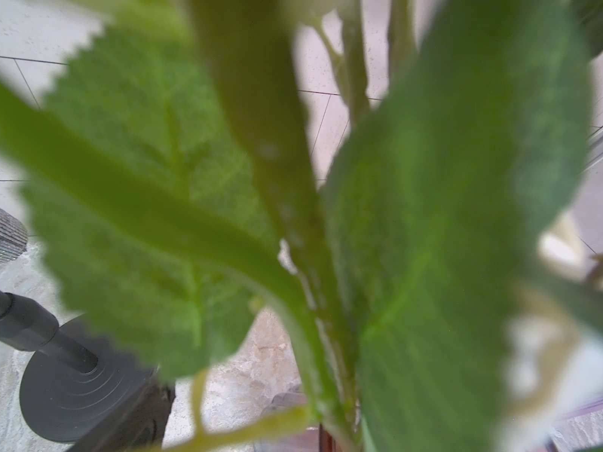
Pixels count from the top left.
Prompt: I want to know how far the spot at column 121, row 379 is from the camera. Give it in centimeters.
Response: 23.3

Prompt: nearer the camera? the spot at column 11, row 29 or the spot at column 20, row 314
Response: spot at column 20, row 314

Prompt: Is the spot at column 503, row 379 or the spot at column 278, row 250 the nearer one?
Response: spot at column 503, row 379

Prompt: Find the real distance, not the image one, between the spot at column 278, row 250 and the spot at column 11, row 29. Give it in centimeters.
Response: 29.1

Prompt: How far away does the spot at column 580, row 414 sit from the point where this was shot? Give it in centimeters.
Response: 33.4

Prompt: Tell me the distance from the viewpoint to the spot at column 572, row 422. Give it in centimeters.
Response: 34.6

